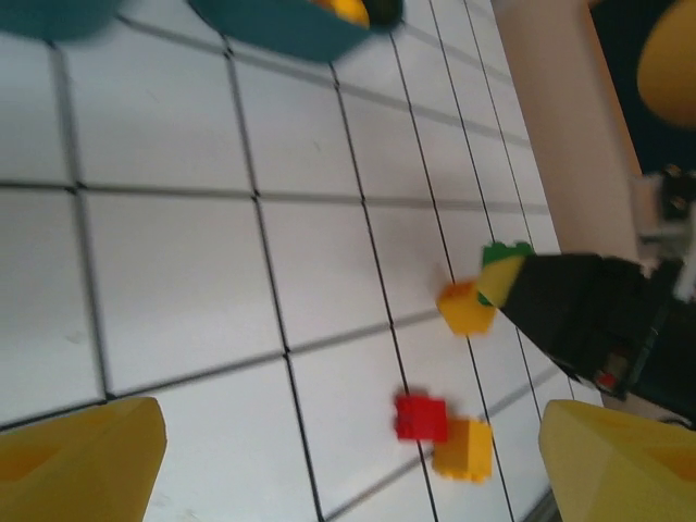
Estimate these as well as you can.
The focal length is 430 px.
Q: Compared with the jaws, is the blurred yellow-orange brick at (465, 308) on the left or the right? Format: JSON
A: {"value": "right"}
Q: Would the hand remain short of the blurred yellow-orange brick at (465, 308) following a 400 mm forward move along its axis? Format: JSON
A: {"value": false}
